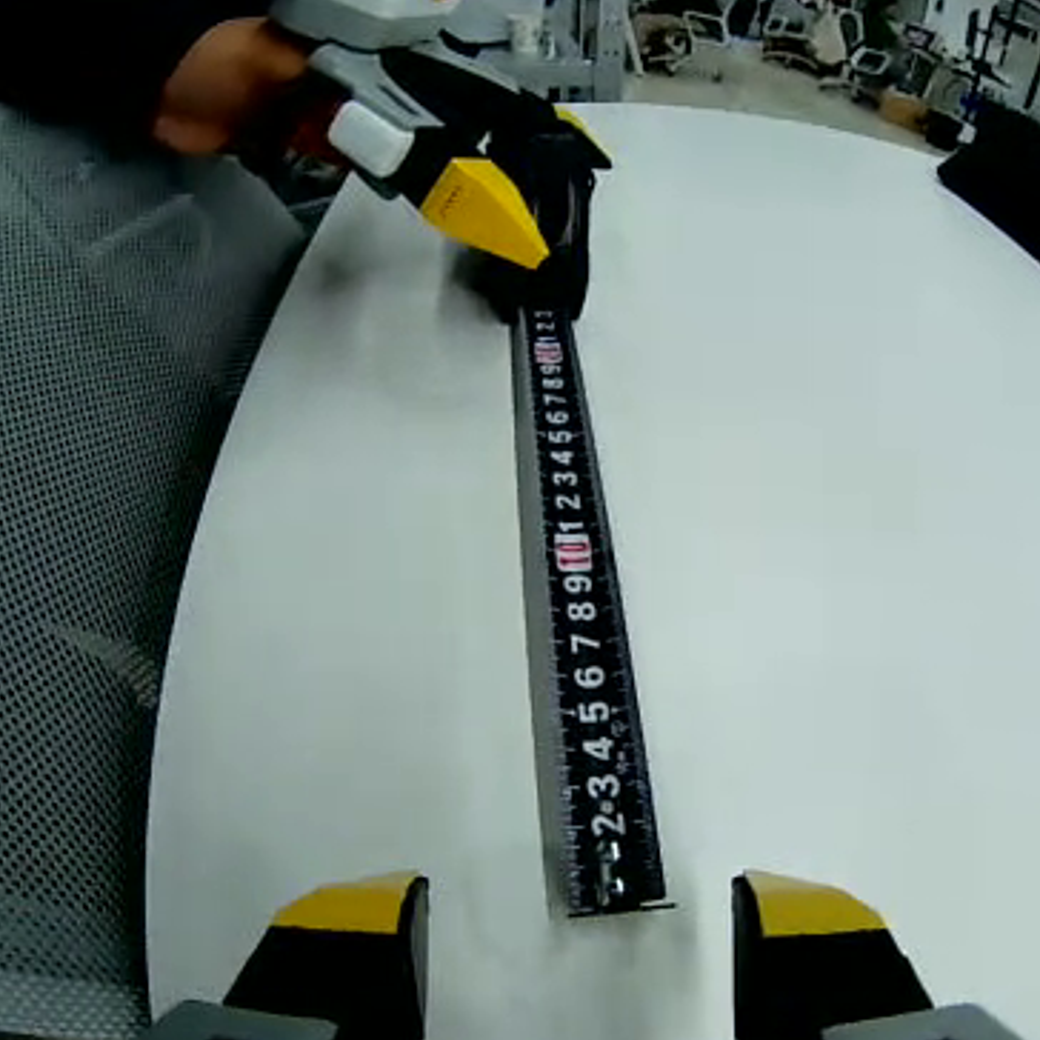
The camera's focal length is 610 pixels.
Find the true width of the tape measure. 2.7 centimeters
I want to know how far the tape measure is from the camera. 15.8 centimeters
